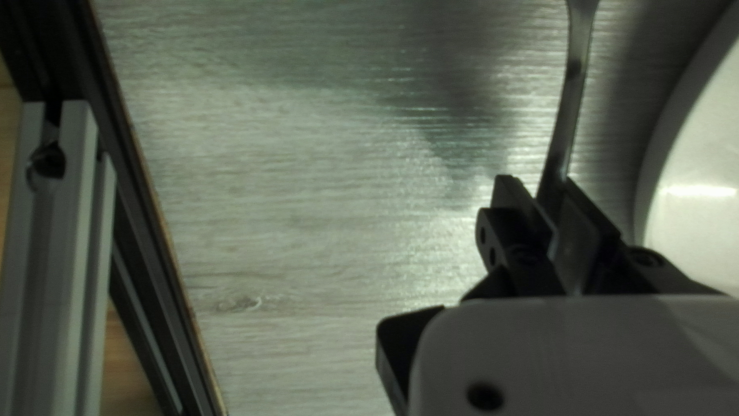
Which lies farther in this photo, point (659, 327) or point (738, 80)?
point (738, 80)

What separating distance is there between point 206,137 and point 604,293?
5.56 inches

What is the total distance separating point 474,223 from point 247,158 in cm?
10.1

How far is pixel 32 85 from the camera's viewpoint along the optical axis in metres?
0.12

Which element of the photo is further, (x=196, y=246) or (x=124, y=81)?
(x=196, y=246)

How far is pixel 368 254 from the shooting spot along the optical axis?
19.0cm

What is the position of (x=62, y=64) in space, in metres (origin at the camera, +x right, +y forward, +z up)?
(-0.092, 0.125, 0.043)

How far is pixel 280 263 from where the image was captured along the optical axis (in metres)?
0.19

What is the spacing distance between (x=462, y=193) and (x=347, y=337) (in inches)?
3.94

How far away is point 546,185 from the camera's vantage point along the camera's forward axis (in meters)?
0.15

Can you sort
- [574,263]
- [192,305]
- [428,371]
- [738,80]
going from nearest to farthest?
[428,371] < [574,263] < [738,80] < [192,305]

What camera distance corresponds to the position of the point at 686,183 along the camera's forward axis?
0.18 meters

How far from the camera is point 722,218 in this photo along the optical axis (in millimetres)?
192

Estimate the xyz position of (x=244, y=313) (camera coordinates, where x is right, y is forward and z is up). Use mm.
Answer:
(-60, 203, -52)

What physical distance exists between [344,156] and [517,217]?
0.224 ft

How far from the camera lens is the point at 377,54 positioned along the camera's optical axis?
142 mm

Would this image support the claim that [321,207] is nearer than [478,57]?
No

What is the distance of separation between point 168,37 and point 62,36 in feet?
0.09

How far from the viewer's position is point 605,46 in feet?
0.48

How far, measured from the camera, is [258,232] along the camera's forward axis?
17.8 centimetres

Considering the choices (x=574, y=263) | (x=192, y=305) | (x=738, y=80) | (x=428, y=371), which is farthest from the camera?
(x=192, y=305)

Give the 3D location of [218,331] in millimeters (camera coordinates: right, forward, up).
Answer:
(-74, 209, -62)
